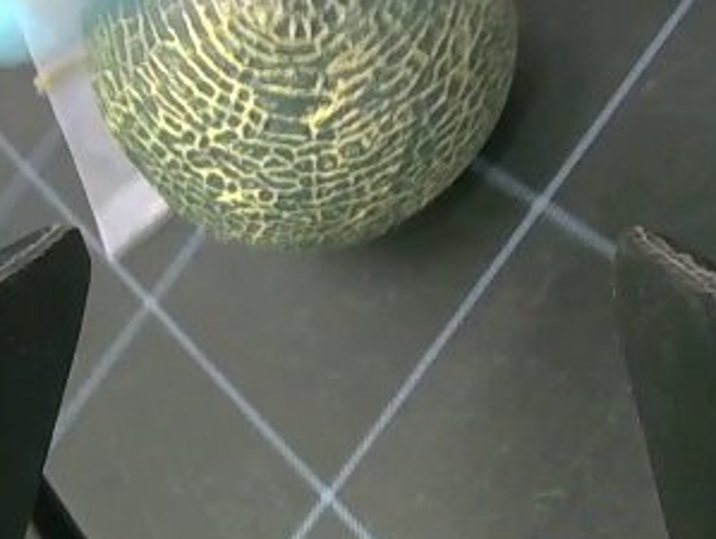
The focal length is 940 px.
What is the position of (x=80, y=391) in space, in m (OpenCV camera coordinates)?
(-0.102, 0.044, 0.354)

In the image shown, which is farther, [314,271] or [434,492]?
[314,271]

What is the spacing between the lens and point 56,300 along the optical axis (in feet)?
0.45

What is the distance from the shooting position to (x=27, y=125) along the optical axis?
0.42 metres

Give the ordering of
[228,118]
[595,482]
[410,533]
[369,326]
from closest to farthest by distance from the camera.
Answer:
[228,118], [595,482], [410,533], [369,326]

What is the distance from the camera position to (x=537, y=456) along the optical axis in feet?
0.86

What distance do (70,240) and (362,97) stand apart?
94 millimetres

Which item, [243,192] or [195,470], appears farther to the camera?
[195,470]

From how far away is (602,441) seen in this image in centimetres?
25.5

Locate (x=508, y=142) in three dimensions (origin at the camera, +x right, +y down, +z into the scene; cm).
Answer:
(4.8, -4.0, 29.3)

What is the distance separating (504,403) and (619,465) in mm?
36

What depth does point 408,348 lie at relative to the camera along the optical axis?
29.1 cm

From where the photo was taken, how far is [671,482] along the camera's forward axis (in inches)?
5.15

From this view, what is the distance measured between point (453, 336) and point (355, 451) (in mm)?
46

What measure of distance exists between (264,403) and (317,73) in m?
0.13

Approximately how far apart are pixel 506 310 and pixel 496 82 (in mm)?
69

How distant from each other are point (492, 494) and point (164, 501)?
115mm

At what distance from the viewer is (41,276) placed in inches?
5.18

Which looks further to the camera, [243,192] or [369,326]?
[369,326]

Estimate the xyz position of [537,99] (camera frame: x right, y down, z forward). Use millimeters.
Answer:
(57, -54, 293)

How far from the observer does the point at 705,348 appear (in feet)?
0.38

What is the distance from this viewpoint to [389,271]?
0.30 meters

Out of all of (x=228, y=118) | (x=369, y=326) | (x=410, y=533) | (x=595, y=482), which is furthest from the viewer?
(x=369, y=326)
